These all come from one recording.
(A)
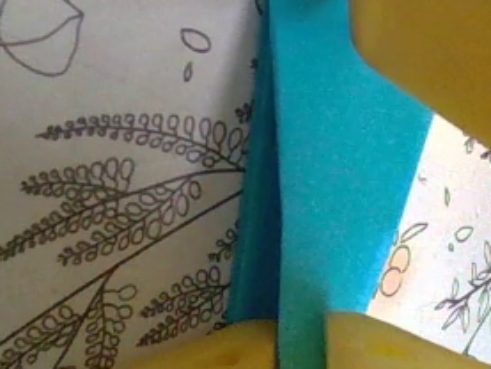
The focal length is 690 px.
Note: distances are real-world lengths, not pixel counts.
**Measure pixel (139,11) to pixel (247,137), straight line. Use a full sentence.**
Between pixel (139,11) and pixel (247,137), the distance is 0.023m.

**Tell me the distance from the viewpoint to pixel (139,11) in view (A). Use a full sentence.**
Pixel (139,11) in view (A) sits 0.078m from the camera.

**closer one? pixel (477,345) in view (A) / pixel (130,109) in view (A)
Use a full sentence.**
In the comparison between pixel (477,345) in view (A) and pixel (130,109) in view (A), the closer to the camera is pixel (130,109) in view (A).

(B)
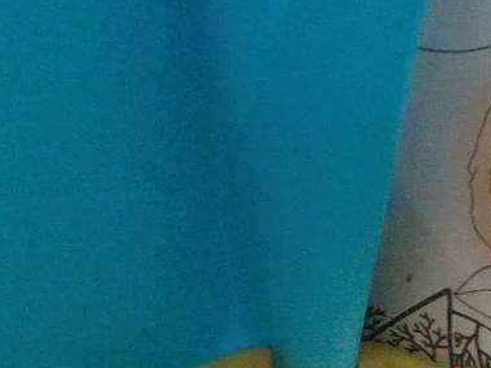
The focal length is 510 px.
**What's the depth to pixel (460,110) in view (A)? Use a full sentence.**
By my estimate, pixel (460,110) in view (A) is 0.073m from the camera.

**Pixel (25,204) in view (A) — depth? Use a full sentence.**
Pixel (25,204) in view (A) has a depth from the camera of 0.074m.

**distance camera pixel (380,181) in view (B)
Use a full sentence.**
Pixel (380,181) in view (B) appears at a camera distance of 0.062m.

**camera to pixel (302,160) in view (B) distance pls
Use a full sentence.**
The camera is separated from pixel (302,160) in view (B) by 0.071m.

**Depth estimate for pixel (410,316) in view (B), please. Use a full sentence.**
The z-distance from the camera to pixel (410,316) in view (B) is 0.081m.

